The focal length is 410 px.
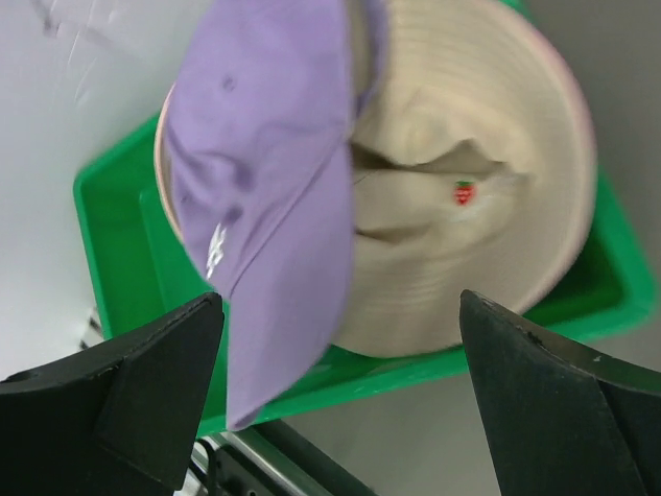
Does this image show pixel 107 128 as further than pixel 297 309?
Yes

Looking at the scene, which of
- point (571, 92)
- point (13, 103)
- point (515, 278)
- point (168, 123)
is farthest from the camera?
point (13, 103)

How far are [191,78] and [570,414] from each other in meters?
0.26

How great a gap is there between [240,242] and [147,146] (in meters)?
0.18

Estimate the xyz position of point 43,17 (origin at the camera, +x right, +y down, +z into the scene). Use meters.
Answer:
(-0.212, -0.170, 0.301)

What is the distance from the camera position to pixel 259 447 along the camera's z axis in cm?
33.5

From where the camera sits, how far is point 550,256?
18.6 centimetres

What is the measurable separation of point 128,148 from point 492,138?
28.4 cm

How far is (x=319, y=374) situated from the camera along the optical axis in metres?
0.29

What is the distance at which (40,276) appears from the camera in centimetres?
38.8

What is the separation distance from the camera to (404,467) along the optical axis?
28.7 cm

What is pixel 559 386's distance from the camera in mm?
79

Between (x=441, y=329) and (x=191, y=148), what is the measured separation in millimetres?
190

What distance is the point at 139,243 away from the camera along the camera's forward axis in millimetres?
391

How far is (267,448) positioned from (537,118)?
1.012 feet

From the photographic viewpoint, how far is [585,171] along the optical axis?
17.0 centimetres

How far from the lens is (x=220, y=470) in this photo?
0.34 metres

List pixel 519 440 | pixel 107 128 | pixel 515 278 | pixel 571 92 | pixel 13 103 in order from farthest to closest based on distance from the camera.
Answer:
pixel 107 128
pixel 13 103
pixel 515 278
pixel 571 92
pixel 519 440

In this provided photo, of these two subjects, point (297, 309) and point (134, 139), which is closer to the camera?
point (297, 309)

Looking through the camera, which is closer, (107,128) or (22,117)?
(22,117)

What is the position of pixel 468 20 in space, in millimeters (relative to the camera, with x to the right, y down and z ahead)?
(69, -113, 200)

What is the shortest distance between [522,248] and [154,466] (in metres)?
0.19

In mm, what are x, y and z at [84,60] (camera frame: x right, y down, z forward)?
(-202, -154, 334)
